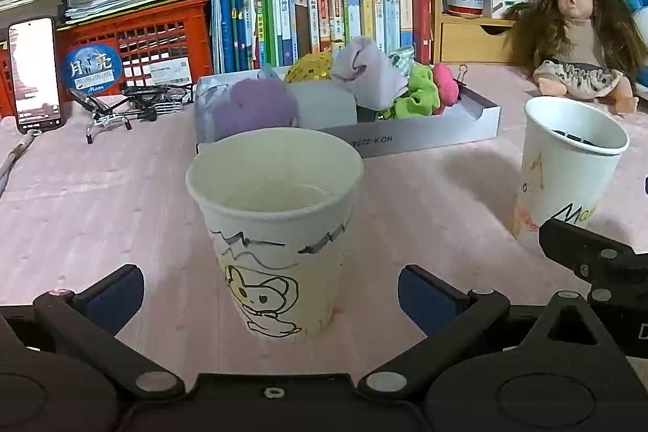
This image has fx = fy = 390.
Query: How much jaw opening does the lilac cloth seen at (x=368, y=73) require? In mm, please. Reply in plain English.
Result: The lilac cloth seen at (x=368, y=73) has a width of 72 mm.
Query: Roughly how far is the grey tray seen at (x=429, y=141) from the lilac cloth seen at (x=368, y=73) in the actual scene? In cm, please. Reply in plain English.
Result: The 3D distance between the grey tray seen at (x=429, y=141) and the lilac cloth seen at (x=368, y=73) comes to 8.5 cm.
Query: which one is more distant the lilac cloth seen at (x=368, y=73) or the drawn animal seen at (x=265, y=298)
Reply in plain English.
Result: For the lilac cloth seen at (x=368, y=73) versus the drawn animal seen at (x=265, y=298), the deeper object is the lilac cloth.
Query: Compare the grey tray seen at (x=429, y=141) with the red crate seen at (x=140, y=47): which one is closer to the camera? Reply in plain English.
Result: Of the red crate seen at (x=140, y=47) and the grey tray seen at (x=429, y=141), the one nearer the lens is the grey tray.
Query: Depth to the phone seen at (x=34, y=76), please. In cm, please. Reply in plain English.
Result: In camera coordinates, the phone seen at (x=34, y=76) has a depth of 47.4 cm.
